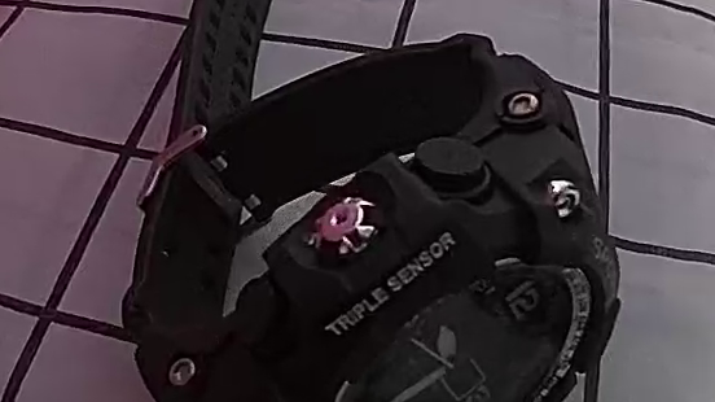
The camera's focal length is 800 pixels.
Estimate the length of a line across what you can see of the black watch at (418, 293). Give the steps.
True size ≈ 7.2 cm
Edge pixels: (160, 159), (583, 379)
Apparent size = √((583 − 160)² + (379 − 159)²) = 477 px
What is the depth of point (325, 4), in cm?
18.2
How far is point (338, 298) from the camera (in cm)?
7.7
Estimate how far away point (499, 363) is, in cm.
10.1
